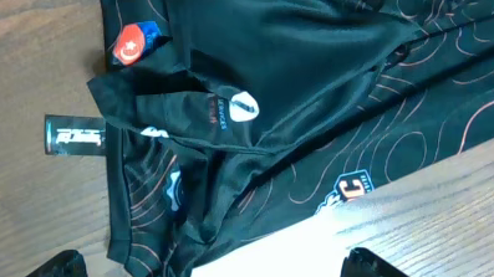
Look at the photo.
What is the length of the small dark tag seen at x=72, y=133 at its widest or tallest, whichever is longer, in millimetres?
Around 44 mm.
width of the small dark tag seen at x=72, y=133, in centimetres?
Around 2.9 cm.
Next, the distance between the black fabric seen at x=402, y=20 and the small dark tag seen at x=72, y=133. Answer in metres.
Around 0.264 m.
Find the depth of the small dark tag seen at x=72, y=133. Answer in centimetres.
Around 31.3 cm.
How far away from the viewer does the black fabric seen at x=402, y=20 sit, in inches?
Around 11.8 in.
